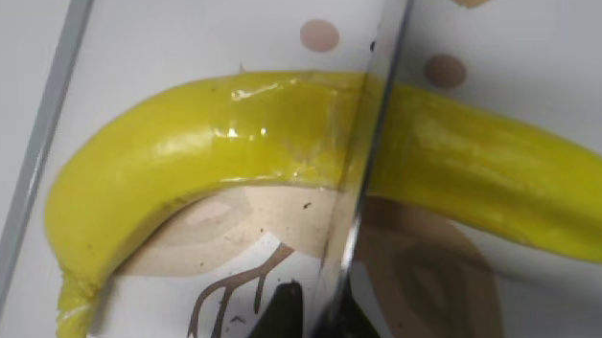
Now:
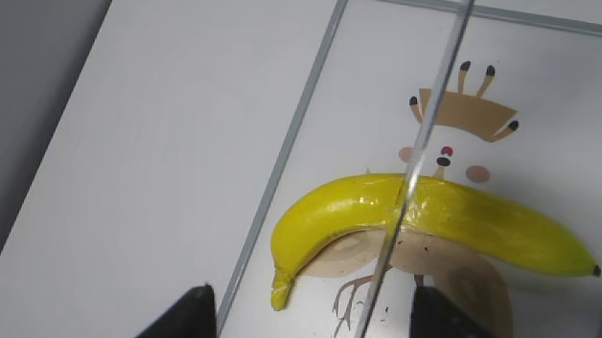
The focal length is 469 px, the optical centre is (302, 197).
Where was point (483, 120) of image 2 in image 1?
out of view
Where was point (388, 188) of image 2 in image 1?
[286, 104]
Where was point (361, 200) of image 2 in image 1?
[231, 130]
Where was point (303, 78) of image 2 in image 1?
out of view
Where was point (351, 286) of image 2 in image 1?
[220, 290]
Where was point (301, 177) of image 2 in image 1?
[110, 83]
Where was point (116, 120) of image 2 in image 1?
out of view
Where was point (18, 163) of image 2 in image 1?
out of view
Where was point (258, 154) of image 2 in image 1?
[18, 36]
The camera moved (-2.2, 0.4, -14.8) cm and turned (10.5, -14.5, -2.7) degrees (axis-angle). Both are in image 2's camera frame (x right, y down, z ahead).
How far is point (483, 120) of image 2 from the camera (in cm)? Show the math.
Same point in image 1: out of view, so can't triangulate
Estimated depth ≈ 29.6 cm
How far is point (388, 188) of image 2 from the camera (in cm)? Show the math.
Same point in image 1: (286, 104)
Lens distortion: small
Corrected for the turn = (286, 104) rotated by (-10.5, 14.5, 2.7) degrees = (408, 193)
Shift in x = 408 - 388 = 20 px
Pixels from centre = 408 - 302 = 106 px
Depth = (focal length · move right - pixels from centre · move ahead) / shift = (469 · (-2.2) - 106 · (-14.8)) / 20 = (-1031.8 - (-1568.8)) / 20 = 537 / 20 = 26.9 cm
